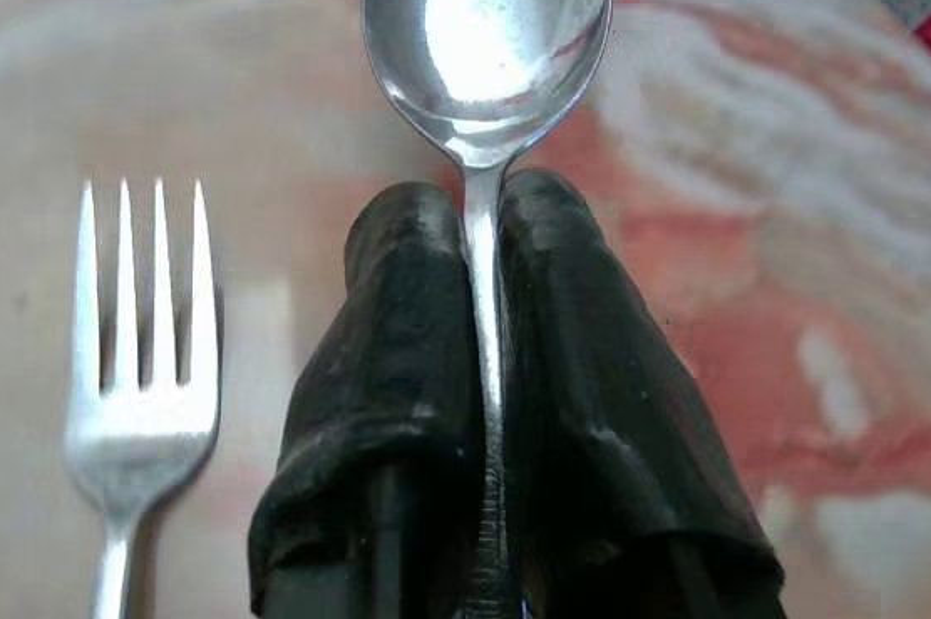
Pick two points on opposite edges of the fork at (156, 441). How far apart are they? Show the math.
Actual size ≈ 2.1 cm
Edges: (66, 435), (212, 445)
Size in the image = sqrt((212 - 66)^2 + (445 - 435)^2) = 146 px
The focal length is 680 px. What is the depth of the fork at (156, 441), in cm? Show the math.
Distance = focal length * actual size / size in the image = 680 * 2.1 / 146 = 9.8 cm
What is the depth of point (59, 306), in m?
0.116
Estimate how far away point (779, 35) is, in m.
0.245
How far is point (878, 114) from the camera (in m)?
0.225
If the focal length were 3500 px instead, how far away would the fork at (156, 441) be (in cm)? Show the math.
Distance = focal length * actual size / size in the image = 3500 * 2.1 / 146 = 50.3 cm
